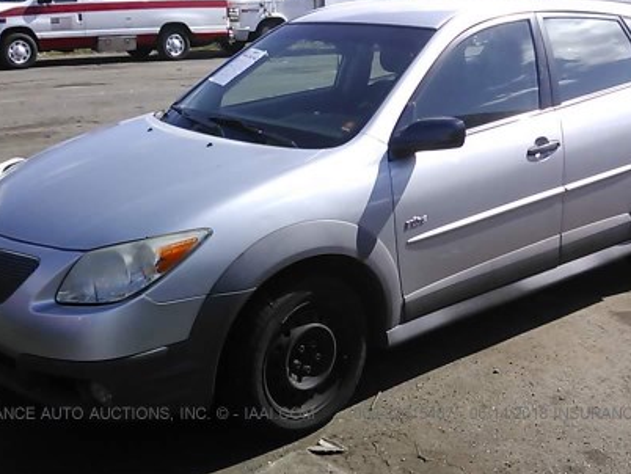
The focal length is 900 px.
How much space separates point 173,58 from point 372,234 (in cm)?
1974

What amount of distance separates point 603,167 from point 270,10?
20.9 meters

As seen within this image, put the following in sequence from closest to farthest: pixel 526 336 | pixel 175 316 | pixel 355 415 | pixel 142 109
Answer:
pixel 175 316
pixel 355 415
pixel 526 336
pixel 142 109

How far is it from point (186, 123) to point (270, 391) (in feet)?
5.04

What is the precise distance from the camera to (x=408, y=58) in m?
4.20

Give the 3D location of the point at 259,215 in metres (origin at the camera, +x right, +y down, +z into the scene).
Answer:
(-0.21, -0.08, 3.48)

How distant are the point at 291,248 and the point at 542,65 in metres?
1.93

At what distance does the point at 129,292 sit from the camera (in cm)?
328

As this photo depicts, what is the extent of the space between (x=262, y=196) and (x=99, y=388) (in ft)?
3.09

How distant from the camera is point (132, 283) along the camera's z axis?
10.8 ft

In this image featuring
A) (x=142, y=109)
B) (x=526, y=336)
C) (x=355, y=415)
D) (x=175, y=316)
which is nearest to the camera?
(x=175, y=316)

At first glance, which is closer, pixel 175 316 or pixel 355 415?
pixel 175 316

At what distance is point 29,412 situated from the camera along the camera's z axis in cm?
399

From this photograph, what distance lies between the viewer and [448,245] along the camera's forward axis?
13.5 ft

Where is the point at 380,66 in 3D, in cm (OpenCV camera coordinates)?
(31, -81, 427)

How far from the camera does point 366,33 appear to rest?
4511mm

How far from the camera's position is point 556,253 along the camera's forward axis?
15.4 feet

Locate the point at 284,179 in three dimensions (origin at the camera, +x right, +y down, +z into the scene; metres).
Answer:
(-0.12, -0.23, 3.64)

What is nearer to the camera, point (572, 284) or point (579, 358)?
point (579, 358)

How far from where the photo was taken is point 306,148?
154 inches

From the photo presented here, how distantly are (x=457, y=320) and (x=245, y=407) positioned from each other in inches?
47.3

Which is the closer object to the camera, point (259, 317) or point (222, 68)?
point (259, 317)

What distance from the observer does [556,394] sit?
165 inches
